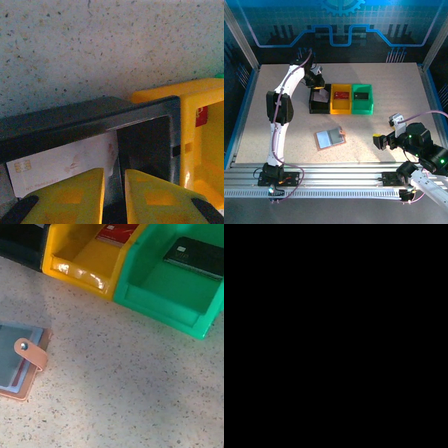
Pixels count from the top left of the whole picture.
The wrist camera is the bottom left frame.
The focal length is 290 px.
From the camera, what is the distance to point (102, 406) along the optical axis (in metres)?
0.339

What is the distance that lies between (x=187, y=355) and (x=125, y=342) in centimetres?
7.7

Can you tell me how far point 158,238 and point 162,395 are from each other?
21.0cm

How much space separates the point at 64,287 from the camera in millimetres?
442

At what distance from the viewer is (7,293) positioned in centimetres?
44.3

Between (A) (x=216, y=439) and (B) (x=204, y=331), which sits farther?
(B) (x=204, y=331)

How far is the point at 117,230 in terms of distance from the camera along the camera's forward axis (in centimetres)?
48.5

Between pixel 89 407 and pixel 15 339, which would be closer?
pixel 89 407

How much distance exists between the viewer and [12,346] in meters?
0.376

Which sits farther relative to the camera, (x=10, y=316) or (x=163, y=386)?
(x=10, y=316)

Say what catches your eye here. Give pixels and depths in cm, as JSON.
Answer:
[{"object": "table", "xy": [131, 401], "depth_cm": 34.1}, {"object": "green bin", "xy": [183, 297], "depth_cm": 41.2}, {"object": "yellow bin", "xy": [79, 267], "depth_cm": 39.6}]

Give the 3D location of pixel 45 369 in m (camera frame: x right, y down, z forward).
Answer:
(-0.085, 0.044, 0.368)

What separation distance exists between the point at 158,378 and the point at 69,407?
11.0 centimetres

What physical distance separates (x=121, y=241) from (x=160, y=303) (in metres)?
0.163

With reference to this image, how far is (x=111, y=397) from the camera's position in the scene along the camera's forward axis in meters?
0.344

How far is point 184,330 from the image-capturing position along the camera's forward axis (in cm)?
35.4

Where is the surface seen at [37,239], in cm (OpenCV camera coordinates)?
(-12.8, -16.5, 49.1)

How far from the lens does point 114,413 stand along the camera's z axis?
0.334 metres
